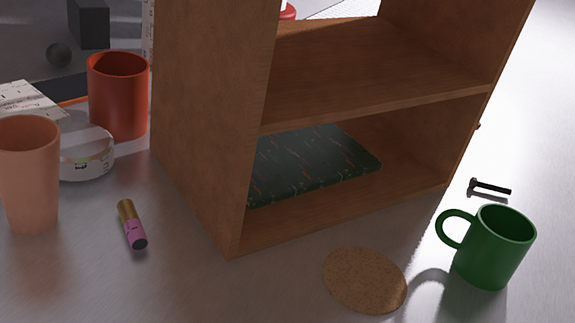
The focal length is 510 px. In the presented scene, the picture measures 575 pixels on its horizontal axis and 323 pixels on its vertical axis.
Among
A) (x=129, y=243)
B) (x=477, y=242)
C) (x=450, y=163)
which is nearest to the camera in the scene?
(x=129, y=243)

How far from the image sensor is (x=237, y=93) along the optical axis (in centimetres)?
45.4

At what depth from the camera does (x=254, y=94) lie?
0.431 meters

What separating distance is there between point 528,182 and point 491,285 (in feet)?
0.915

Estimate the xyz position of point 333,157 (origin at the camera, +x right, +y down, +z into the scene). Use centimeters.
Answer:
(6.3, -0.5, 70.9)

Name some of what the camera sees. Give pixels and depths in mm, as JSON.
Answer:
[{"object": "cup", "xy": [29, 172], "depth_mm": 476}, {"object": "bolt", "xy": [488, 186], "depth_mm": 743}, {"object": "block", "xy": [89, 23], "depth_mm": 856}, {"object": "battery", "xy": [132, 225], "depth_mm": 541}]

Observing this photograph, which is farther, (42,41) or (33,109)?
(42,41)

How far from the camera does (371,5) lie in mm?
1337

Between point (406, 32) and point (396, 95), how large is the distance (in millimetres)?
214

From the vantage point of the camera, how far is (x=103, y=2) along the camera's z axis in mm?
871

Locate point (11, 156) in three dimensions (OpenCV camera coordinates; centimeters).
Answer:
(-24.7, -0.5, 45.8)

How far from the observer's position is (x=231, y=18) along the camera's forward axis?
438mm

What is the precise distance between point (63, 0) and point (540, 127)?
3.168ft

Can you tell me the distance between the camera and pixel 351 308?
523mm

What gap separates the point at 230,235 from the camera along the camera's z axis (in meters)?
0.525

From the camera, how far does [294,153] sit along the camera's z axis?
700mm

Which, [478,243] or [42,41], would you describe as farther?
[42,41]

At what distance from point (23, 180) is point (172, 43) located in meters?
0.204
